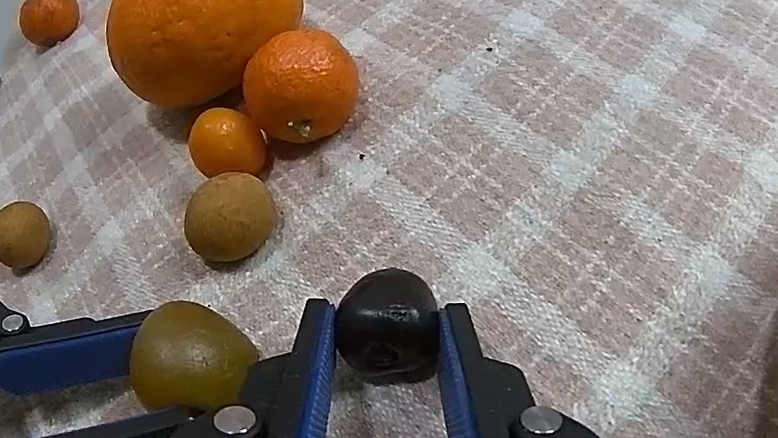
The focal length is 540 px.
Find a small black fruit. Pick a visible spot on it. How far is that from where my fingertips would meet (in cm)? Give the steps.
Where the fingertips would meet: pixel (384, 331), depth ≈ 12.9 cm
Small black fruit: pixel (386, 318), depth ≈ 11.5 cm
Ahead = object depth - fingertip depth = 11.5 - 12.9 = -1.4 cm
Right of the fingertips ≈ 0.0 cm
Down from the fingertips ≈ -0.7 cm
Straight-line distance = sqrt(ahead^2 + right^2 + down^2) = sqrt((-1.4)^2 + 0.0^2 + (-0.7)^2) = 1.6 cm
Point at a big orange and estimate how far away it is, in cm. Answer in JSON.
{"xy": [193, 11], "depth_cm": 15.4}
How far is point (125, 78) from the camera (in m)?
0.174
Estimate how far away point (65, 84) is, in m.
0.242
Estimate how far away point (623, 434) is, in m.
0.103
